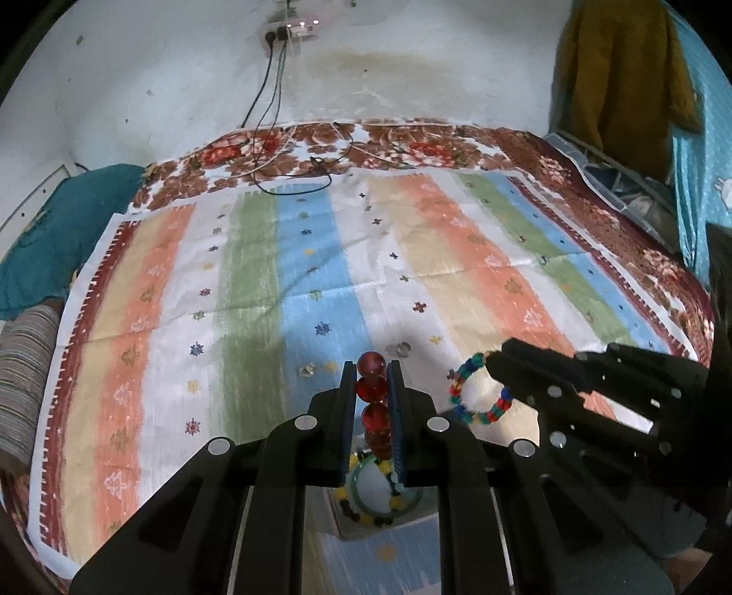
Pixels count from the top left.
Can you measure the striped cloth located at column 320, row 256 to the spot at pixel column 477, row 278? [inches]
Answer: Approximately 10.7 inches
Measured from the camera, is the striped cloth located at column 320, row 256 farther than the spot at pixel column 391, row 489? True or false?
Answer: True
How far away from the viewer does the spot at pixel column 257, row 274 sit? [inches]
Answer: Approximately 17.4 inches
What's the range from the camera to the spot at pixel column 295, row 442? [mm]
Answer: Approximately 69 millimeters
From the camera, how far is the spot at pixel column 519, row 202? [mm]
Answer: Approximately 688 millimeters
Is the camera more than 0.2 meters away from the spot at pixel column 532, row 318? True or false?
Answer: True
